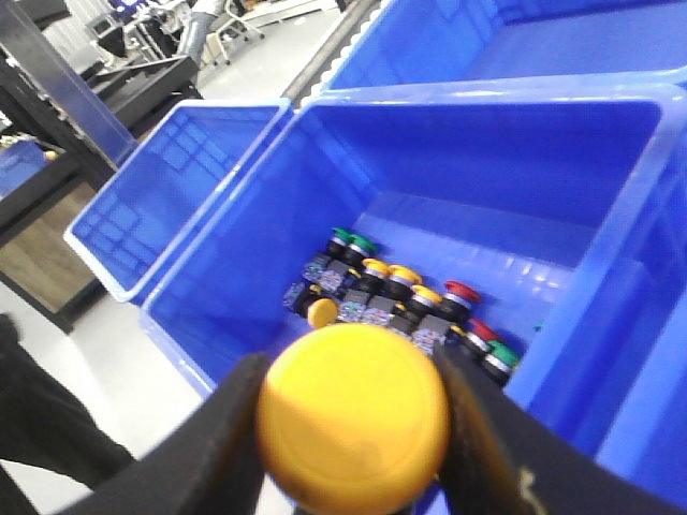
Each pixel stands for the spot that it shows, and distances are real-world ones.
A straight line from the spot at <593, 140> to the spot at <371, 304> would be 0.27 metres long.
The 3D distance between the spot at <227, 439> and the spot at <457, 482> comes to 0.04 metres.
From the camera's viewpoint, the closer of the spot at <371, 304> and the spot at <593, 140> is the spot at <593, 140>.
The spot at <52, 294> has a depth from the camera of 2.60 metres.
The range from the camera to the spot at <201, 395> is 0.42 metres.
